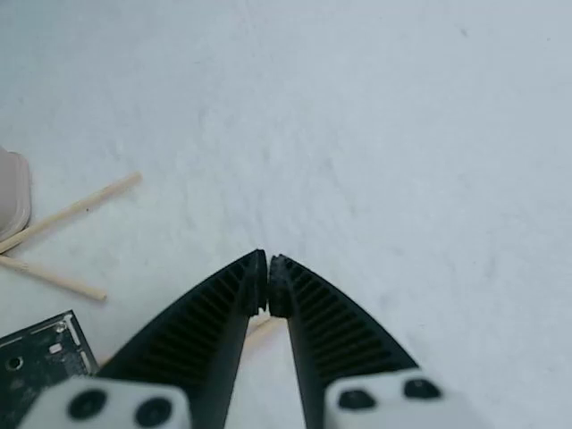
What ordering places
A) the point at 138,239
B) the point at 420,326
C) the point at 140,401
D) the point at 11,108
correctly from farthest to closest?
the point at 11,108 → the point at 138,239 → the point at 420,326 → the point at 140,401

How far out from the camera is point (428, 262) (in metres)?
0.23

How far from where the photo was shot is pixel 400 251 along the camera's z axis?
23.3cm

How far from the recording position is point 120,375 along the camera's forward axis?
0.269 feet

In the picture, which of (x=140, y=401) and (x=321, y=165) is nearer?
(x=140, y=401)

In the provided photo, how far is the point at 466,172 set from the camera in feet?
0.82

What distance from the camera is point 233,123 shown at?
28.4 cm

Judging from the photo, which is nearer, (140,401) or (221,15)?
(140,401)

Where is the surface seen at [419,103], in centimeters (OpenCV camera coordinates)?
(8.5, -7.6, 27.5)

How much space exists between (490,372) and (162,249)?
194mm

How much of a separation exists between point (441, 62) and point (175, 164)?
0.20 m

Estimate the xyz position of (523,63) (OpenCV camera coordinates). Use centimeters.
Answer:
(15.9, -10.6, 28.1)

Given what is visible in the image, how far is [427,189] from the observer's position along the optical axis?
0.25 meters

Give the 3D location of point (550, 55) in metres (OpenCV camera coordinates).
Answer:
(0.178, -0.111, 0.281)

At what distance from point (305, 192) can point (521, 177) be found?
0.432ft

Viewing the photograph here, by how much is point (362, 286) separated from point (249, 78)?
0.572 ft

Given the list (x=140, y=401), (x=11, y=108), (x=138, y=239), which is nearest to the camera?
(x=140, y=401)

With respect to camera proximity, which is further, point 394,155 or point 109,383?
point 394,155

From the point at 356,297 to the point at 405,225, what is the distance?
0.173ft

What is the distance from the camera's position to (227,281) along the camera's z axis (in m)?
0.12

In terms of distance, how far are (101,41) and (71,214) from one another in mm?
157

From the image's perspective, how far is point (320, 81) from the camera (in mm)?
292

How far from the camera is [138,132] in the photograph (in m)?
0.29
